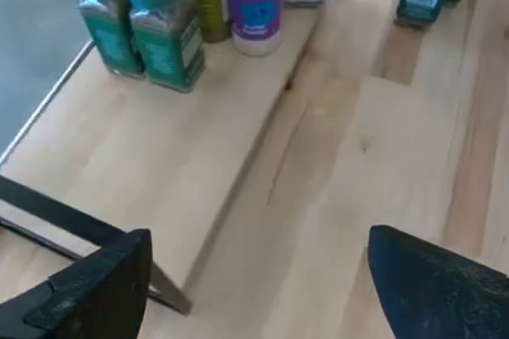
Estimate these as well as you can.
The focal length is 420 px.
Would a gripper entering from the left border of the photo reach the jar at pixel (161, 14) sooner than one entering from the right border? Yes.
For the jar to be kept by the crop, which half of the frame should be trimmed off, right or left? Right.
